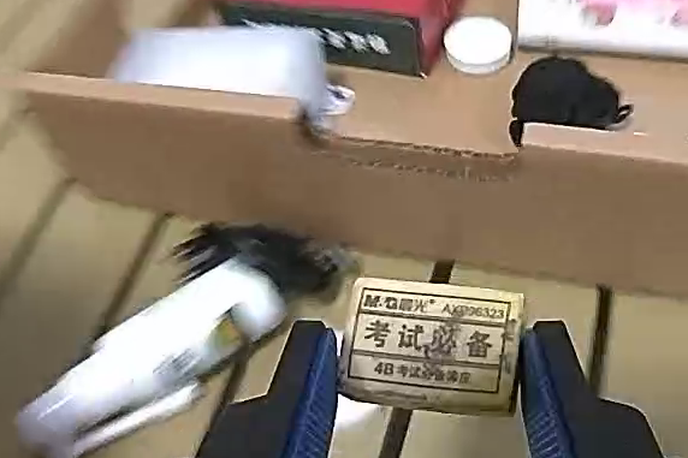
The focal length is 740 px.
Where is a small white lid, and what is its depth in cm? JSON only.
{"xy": [479, 42], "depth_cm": 32.9}
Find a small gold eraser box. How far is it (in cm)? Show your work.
Position in the image: (433, 349)
Opposite edges: (426, 411), (437, 282)
Size in pixels = √((437 - 426)² + (411 - 282)²) = 129 px
Real size ≈ 2.2 cm
Distance from the camera = focal length · real size / size in pixels = 740 · 2.2 / 129 = 12.6 cm
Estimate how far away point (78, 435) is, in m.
0.22
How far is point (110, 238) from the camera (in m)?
0.28
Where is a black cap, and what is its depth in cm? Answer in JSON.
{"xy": [285, 260], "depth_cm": 24.5}
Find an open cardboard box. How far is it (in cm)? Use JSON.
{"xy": [563, 196], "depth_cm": 22.1}
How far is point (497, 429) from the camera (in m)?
0.22
